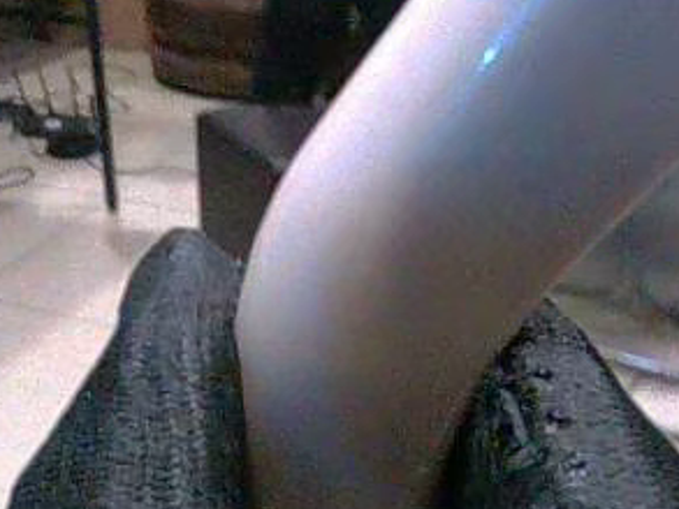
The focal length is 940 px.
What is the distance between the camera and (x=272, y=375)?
73 mm

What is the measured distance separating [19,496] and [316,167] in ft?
0.107

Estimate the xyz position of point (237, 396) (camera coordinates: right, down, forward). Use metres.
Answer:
(-0.008, 0.011, 0.074)

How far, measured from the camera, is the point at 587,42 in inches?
2.52

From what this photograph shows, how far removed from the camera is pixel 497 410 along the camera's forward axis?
0.072 m

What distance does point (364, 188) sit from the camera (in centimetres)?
6.9

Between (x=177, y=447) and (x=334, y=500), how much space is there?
0.018 m

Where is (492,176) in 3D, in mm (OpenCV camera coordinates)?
(10, -5, 66)

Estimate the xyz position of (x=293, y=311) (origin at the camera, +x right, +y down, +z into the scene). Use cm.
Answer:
(-0.4, 0.4, 7.2)

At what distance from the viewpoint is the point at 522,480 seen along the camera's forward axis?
0.217 ft

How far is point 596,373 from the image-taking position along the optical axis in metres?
0.077

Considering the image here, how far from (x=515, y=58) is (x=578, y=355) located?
0.027 m

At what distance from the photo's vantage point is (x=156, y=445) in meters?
0.063

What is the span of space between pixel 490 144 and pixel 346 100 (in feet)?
0.048

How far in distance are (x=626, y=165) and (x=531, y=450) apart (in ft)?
0.069

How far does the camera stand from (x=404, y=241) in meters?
0.068

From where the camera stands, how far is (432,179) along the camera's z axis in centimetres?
6.7
